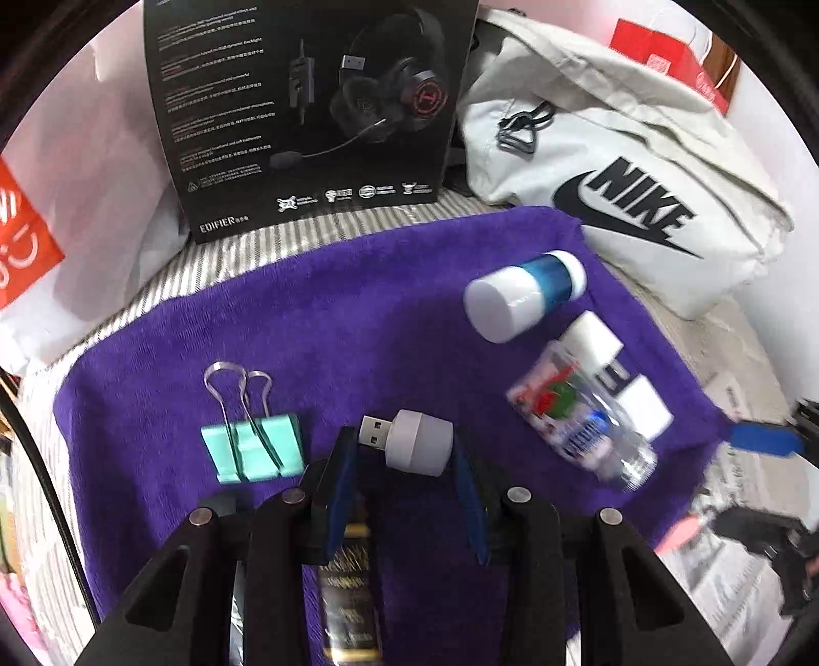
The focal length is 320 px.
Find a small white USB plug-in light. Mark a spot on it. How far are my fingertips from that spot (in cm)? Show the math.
Where the fingertips would meet: at (404, 437), depth ~ 13.1 cm
Small white USB plug-in light: at (416, 442), depth ~ 10.7 cm
Forward = object depth - fingertip depth = 10.7 - 13.1 = -2.4 cm
Right of the fingertips ~ 0.4 cm
Down from the fingertips ~ -0.4 cm
Straight-line distance = sqrt(forward**2 + right**2 + down**2) = sqrt((-2.4)**2 + 0.4**2 + (-0.4)**2) = 2.5 cm
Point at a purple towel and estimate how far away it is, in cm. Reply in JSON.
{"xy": [359, 327], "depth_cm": 16.6}
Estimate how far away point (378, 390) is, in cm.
14.9
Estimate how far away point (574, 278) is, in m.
0.166
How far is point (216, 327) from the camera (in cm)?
13.8
